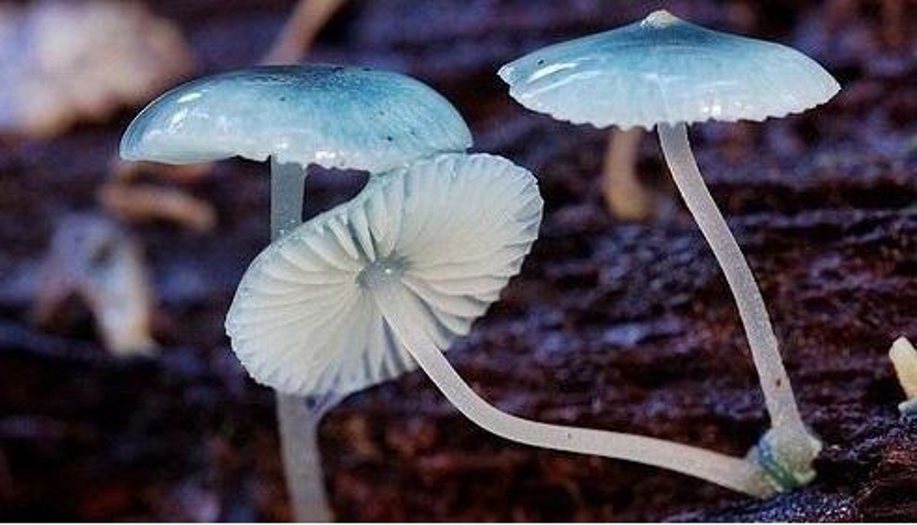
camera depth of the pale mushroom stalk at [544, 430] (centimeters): 7
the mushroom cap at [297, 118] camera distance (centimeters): 7
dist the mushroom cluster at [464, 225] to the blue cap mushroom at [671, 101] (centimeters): 1
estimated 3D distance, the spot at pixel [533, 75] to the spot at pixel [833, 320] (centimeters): 2
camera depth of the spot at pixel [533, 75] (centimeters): 7
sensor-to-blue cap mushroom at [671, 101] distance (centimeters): 6
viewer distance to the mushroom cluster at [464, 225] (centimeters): 7
